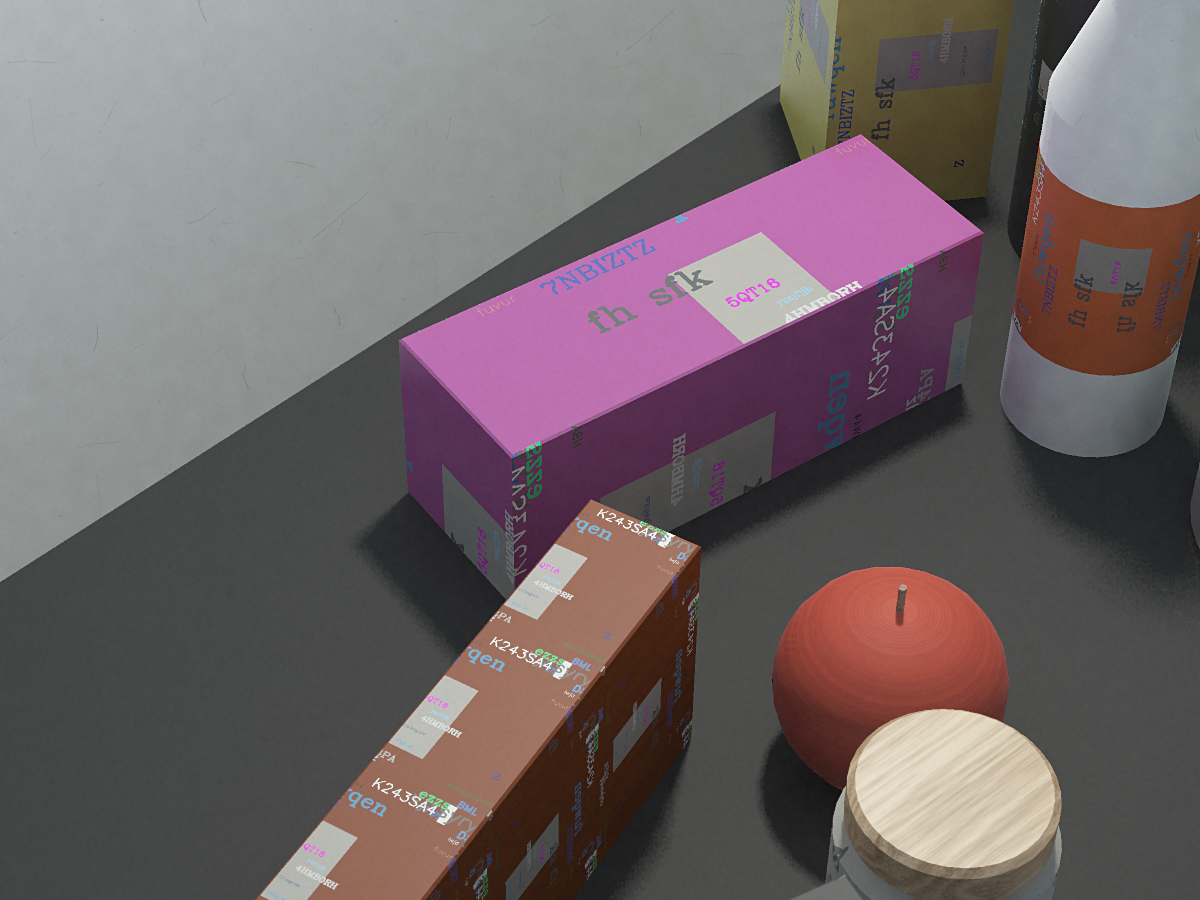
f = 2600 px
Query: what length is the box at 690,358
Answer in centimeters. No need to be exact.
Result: Probably 22 cm.
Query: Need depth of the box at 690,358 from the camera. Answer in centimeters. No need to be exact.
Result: It's roughly 86 cm from the lens.
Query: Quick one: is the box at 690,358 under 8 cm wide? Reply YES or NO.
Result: NO.
